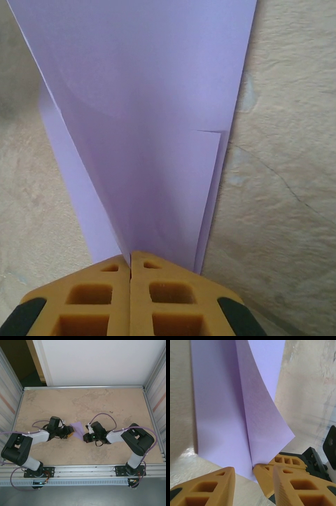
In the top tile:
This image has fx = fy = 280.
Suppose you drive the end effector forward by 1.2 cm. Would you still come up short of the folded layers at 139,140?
Yes
